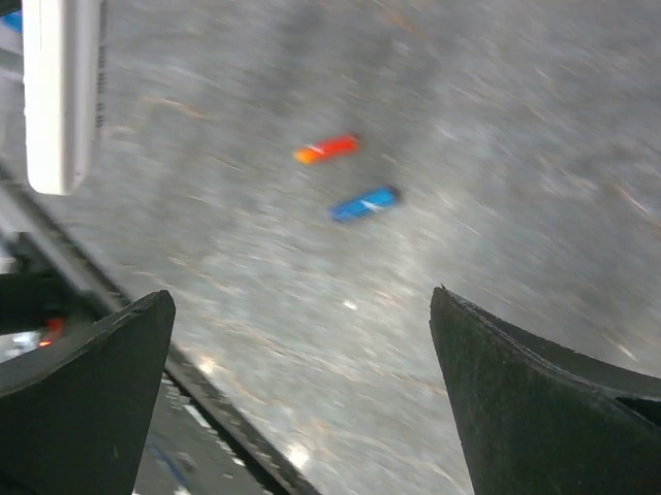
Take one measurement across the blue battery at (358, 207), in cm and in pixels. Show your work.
Physical span ≈ 4.5 cm
Opposite edges: (333, 218), (398, 192)
Span in the image = √((398 − 333)² + (218 − 192)²) = 70 px
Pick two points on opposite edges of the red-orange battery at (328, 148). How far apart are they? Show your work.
Physical span ≈ 4.4 cm
Opposite edges: (295, 158), (357, 141)
Span in the image = √((357 − 295)² + (158 − 141)²) = 64 px
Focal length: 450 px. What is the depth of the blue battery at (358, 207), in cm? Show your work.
Distance = focal length × physical span ÷ span in the image = 450 × 4.5 ÷ 70 = 28.9 cm
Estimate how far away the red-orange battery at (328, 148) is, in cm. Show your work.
Distance = focal length × physical span ÷ span in the image = 450 × 4.4 ÷ 64 = 30.9 cm
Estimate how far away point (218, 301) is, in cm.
35.6
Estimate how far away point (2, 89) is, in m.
0.600
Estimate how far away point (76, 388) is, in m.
0.087
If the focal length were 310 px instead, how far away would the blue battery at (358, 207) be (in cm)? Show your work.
Distance = focal length × physical span ÷ span in the image = 310 × 4.5 ÷ 70 = 19.9 cm
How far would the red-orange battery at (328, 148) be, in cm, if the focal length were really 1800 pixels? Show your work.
Distance = focal length × physical span ÷ span in the image = 1800 × 4.4 ÷ 64 = 123.8 cm
